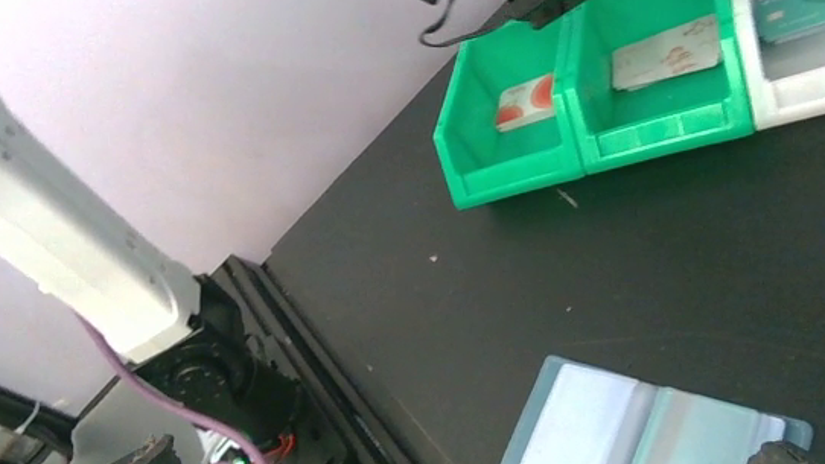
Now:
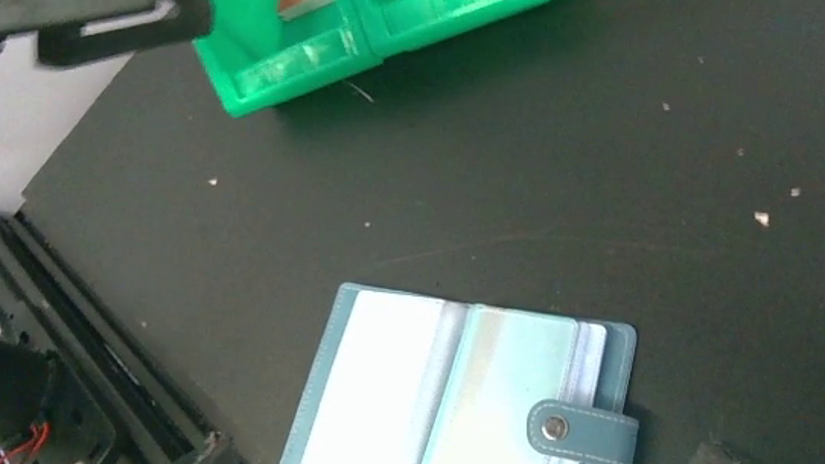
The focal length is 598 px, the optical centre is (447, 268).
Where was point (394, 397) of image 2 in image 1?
[590, 455]
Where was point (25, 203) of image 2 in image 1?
[270, 256]
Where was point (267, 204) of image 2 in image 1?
[479, 282]
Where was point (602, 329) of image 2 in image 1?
[780, 422]
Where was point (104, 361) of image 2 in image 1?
[334, 393]
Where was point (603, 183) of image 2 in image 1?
[786, 297]
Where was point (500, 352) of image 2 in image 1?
[686, 429]
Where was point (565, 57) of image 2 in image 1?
[754, 185]
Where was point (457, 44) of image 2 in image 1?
[654, 165]
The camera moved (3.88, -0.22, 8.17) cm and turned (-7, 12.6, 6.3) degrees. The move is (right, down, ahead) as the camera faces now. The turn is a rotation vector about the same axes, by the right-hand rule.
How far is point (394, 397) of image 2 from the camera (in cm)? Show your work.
Same point in image 1: (590, 455)
Lens distortion: small
Without the rotation = (590, 455) rotated by (7, -12.6, -6.3) degrees = (468, 364)
Disparity in x = 468 - 394 = 74 px
Pixels from centre = 468 - 447 = 21 px
Depth = (focal length × move right - pixels from centre × move ahead) / disparity = (598 × 3.88 - 21 × 8.17) / 74 = (2320.24 - 171.57) / 74 = 2148.67 / 74 = 29.0 cm
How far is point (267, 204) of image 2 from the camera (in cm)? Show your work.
Same point in image 1: (479, 282)
Lens distortion: small
Without the rotation = (479, 282) rotated by (7, -12.6, -6.3) degrees = (344, 212)
Disparity in x = 344 - 267 = 77 px
Pixels from centre = 344 - 447 = -103 px
Depth = (focal length × move right - pixels from centre × move ahead) / disparity = (598 × 3.88 - (-103) × 8.17) / 77 = (2320.24 - (-841.51)) / 77 = 3161.75 / 77 = 41.1 cm
